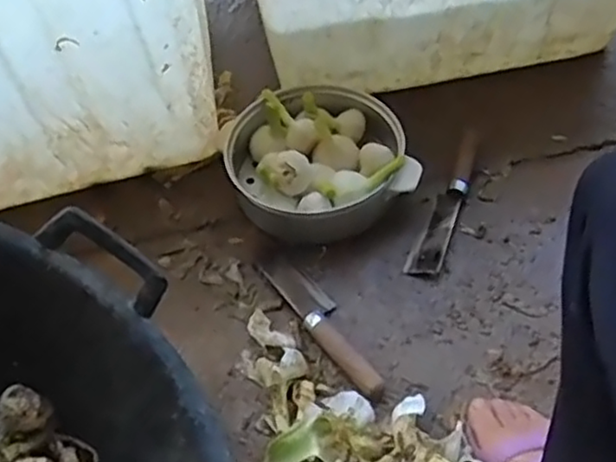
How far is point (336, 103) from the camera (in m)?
0.85
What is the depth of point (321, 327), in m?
0.77
